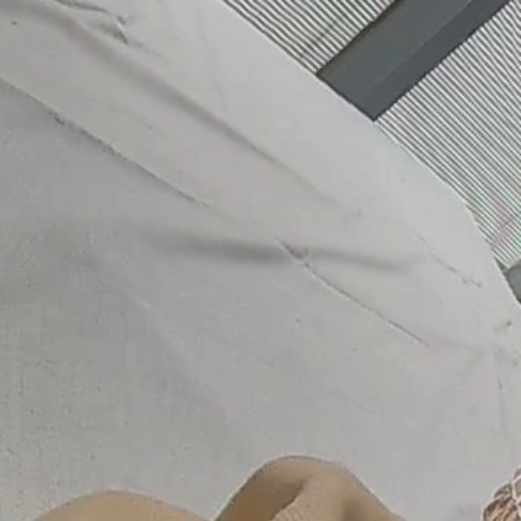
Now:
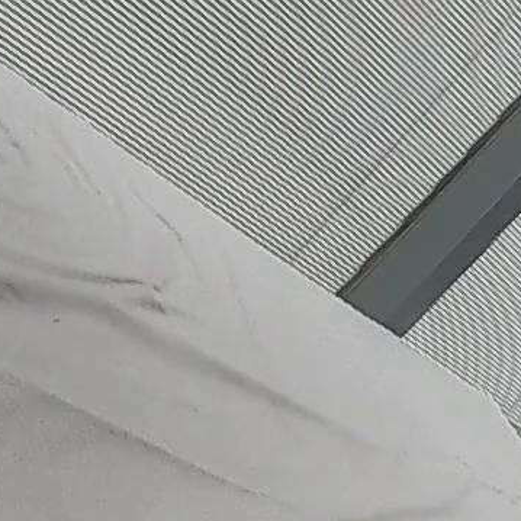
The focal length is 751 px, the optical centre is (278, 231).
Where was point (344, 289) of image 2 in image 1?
[319, 69]
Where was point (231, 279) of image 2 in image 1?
[202, 32]
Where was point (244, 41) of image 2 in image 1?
out of view
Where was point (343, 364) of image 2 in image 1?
[307, 125]
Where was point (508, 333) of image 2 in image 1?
[482, 130]
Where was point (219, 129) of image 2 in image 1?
out of view
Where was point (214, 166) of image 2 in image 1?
out of view
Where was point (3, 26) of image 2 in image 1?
out of view
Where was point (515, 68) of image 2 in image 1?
out of view
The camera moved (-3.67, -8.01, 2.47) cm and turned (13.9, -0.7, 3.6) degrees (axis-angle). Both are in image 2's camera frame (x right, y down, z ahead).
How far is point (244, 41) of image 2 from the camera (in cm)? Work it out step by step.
Match in image 1: out of view, so can't triangulate
Depth ≈ 125.0 cm
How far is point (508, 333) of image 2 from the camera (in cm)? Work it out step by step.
Match in image 1: (482, 130)
Lens distortion: too large to triangulate
Depth ≈ 160.6 cm
